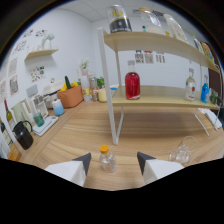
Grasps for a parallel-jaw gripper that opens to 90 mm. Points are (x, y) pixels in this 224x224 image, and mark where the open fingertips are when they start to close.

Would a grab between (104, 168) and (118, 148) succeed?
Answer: Yes

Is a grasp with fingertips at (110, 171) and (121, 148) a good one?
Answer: No

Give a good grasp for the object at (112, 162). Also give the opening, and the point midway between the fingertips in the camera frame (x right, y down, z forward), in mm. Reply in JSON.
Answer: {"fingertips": [[101, 168], [113, 146]], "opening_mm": 68, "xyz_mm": [-9, 100, 181]}

